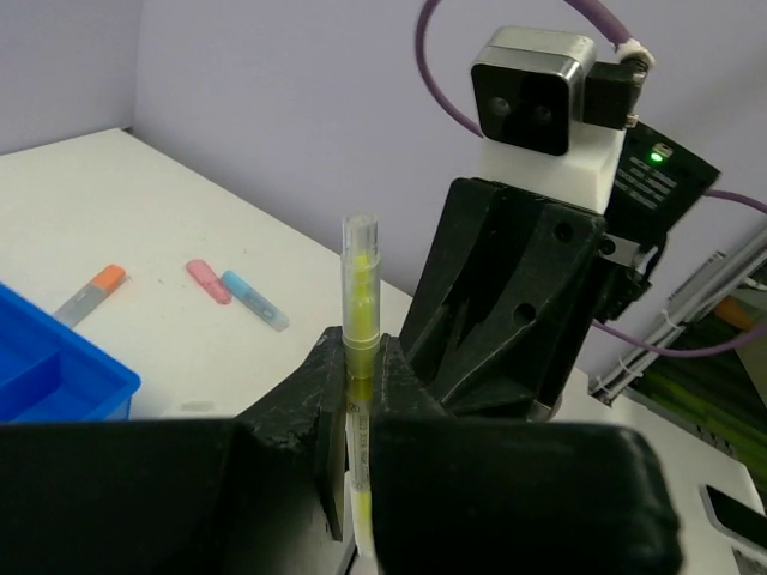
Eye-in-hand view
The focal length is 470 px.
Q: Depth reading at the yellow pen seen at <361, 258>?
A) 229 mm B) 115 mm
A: B
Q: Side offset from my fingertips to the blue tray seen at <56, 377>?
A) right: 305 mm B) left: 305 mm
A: B
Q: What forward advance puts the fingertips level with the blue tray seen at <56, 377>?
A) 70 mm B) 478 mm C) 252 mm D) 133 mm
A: D
